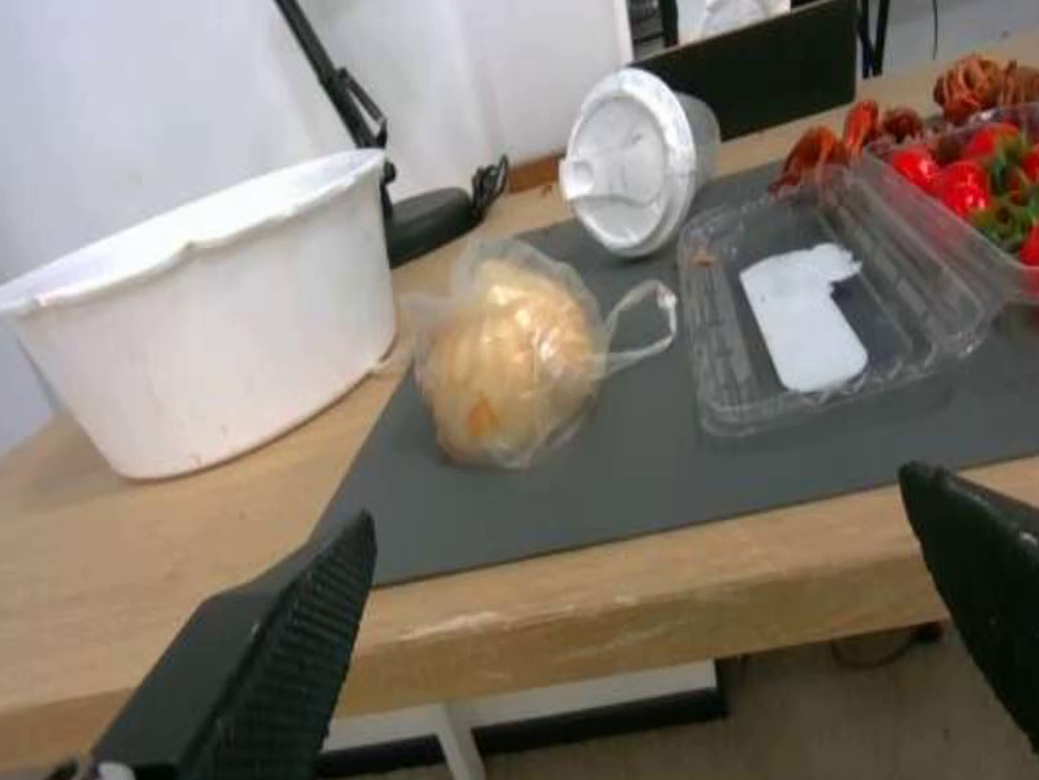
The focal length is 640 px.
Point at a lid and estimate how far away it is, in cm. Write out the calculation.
Location: (631, 163)
Endpoints: (570, 138), (695, 187)
Size in the image = sqrt((695 - 570)^2 + (187 - 138)^2) = 134 px
Physical size: about 8.7 cm
Depth = focal length * physical size / size in the image = 640 * 8.7 / 134 = 41.6 cm
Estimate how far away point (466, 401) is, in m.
0.276
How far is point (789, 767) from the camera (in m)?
1.059
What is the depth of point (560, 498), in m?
0.250
